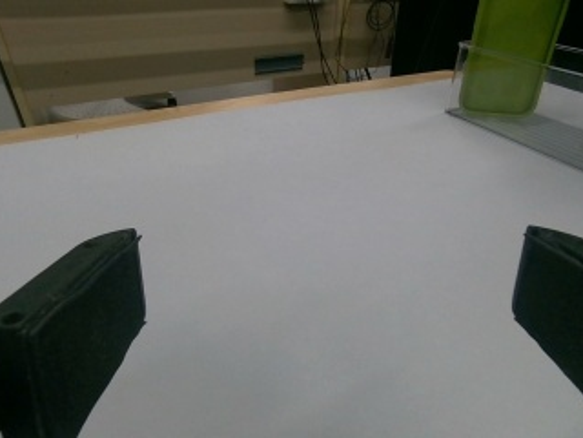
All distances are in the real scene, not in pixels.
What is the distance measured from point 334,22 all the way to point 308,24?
11.1 centimetres

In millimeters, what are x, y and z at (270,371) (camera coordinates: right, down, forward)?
(-9, 66, 171)

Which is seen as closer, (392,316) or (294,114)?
(392,316)

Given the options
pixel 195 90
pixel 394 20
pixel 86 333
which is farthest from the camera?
pixel 394 20

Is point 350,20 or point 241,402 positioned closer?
point 241,402

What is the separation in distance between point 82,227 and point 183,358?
128mm

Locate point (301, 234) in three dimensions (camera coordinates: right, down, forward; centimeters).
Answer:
(0.6, 1.0, 25.3)

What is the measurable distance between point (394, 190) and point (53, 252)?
0.763ft

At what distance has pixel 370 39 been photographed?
1.668 metres

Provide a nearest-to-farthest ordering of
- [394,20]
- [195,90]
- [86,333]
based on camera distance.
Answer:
[86,333]
[195,90]
[394,20]

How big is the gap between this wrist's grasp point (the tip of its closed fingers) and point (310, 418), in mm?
81

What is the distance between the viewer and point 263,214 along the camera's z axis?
0.884ft

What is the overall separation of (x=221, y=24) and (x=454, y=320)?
55.69 inches

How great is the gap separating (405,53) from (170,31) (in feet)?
2.740

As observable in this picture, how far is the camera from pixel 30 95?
3.984ft

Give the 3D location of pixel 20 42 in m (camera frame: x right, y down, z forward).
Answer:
(-0.789, -0.512, 1.132)

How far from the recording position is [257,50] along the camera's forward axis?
147.6 centimetres

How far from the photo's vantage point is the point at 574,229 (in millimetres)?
266

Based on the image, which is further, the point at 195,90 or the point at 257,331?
the point at 195,90

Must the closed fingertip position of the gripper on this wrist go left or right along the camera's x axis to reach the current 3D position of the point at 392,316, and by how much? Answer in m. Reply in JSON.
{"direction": "right", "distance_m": 0.042}

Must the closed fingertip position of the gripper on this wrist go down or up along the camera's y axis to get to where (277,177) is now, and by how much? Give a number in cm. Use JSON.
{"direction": "up", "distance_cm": 4.0}

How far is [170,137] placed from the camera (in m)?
0.367

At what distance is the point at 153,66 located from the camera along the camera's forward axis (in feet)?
4.390

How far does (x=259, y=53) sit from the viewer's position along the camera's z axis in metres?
1.490

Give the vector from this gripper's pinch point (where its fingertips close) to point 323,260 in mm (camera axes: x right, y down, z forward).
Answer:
(10, 16, 118)

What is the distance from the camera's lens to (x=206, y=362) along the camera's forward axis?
17.3 cm

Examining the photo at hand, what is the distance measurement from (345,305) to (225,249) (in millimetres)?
80
